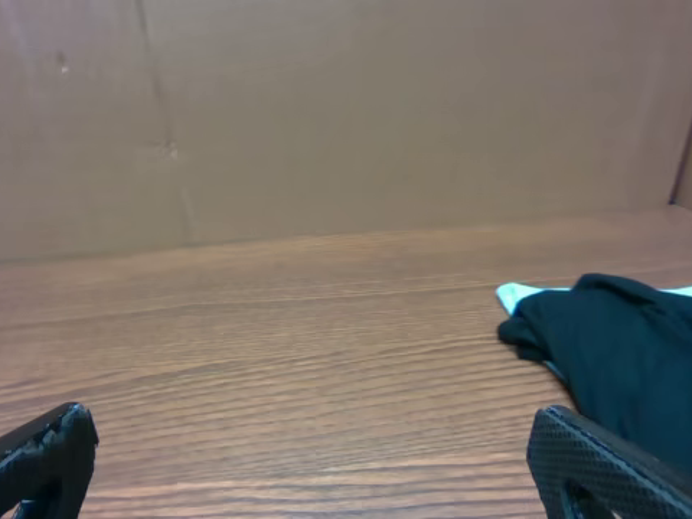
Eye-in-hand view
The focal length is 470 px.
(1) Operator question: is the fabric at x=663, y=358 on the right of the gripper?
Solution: Yes
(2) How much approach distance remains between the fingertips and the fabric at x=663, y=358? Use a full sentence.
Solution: The along-axis distance from the fingertips to the fabric at x=663, y=358 works out to 7.2 in.
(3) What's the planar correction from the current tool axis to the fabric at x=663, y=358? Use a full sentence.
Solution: The in-plane displacement from the gripper axis to the fabric at x=663, y=358 amounts to 9.2 in to the right and 4.7 in down.
